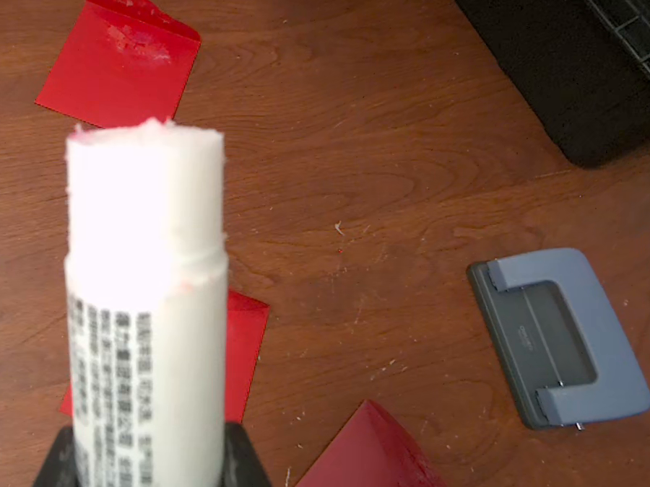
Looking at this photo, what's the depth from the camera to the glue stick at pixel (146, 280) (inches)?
2.2in.
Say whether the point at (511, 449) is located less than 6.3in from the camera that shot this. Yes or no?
No.
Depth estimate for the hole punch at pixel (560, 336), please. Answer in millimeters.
409mm.
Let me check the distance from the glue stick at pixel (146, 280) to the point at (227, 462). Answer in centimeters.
3.1cm.
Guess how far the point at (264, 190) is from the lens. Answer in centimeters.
38.0cm.
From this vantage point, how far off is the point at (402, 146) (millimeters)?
445mm.
